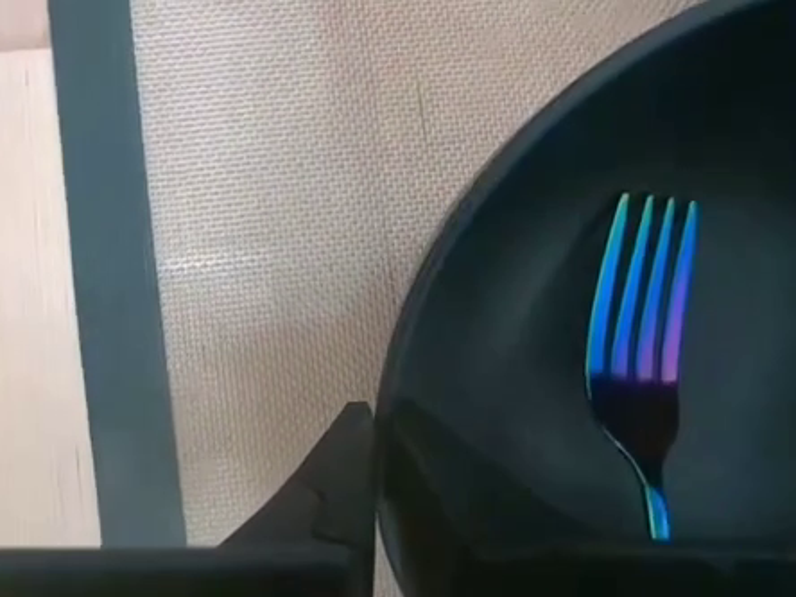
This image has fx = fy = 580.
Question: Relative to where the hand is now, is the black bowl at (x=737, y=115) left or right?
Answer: right

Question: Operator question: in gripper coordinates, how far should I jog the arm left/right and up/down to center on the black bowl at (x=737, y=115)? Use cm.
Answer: 8.2 cm to the right, 5.5 cm up

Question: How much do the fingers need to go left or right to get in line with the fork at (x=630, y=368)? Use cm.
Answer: 6.8 cm to the right

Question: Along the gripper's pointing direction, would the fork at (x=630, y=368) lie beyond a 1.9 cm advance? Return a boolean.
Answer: true

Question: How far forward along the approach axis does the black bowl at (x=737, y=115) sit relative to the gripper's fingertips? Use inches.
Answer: 1.6 in

